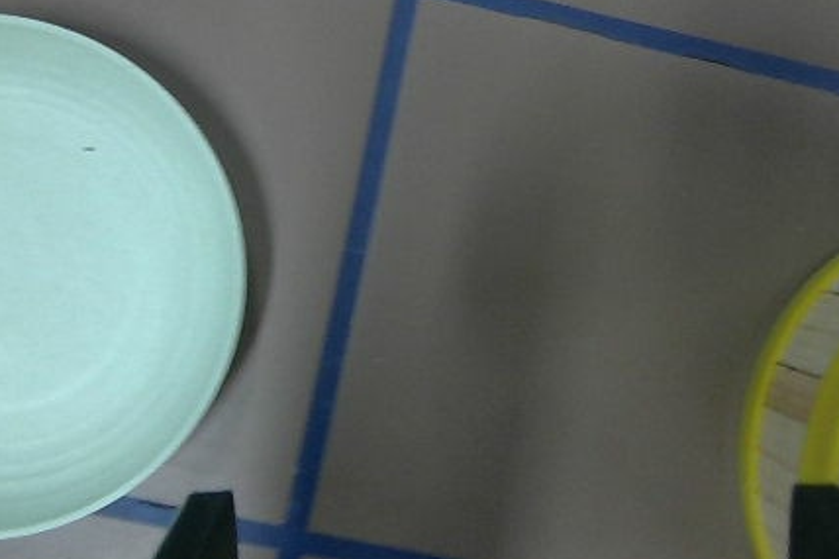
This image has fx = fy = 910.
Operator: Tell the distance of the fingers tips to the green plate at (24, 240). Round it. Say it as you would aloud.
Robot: twenty-nine centimetres
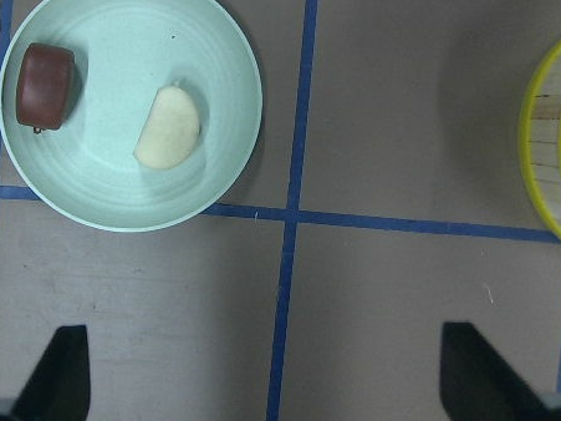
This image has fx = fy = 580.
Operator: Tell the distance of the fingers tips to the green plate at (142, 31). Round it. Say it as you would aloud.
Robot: thirty-four centimetres
